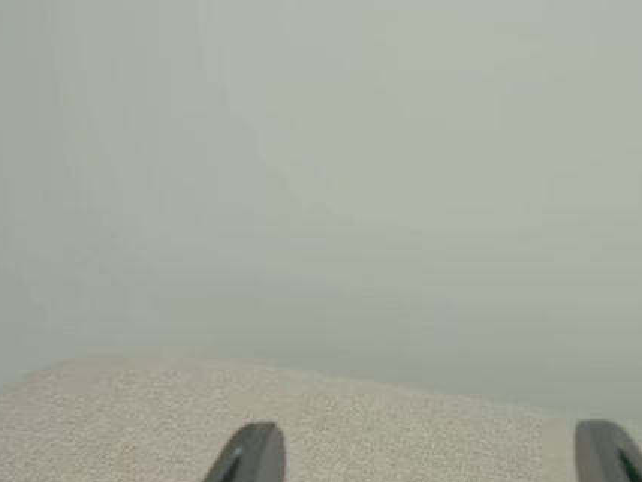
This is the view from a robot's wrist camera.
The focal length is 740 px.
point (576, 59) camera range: 26.6 inches
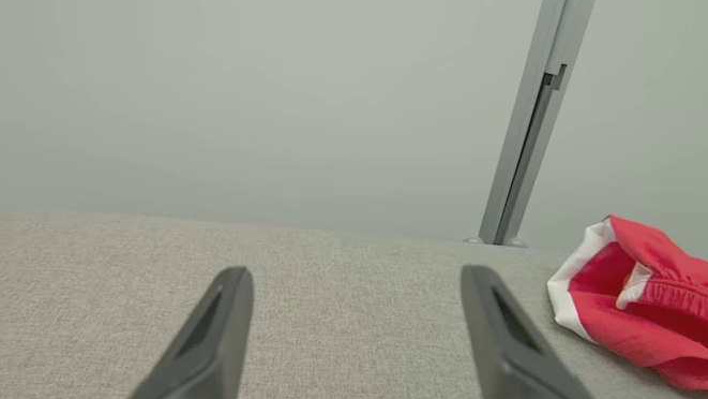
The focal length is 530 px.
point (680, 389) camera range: 11.9 inches
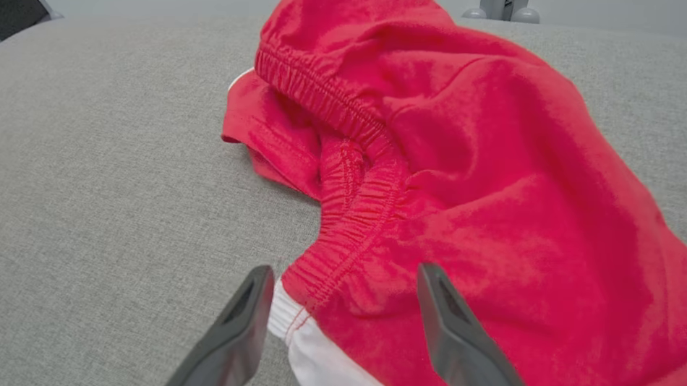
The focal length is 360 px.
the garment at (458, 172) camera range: 5.8 inches
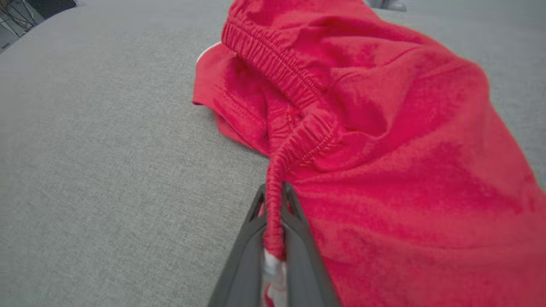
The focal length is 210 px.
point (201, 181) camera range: 5.7 inches
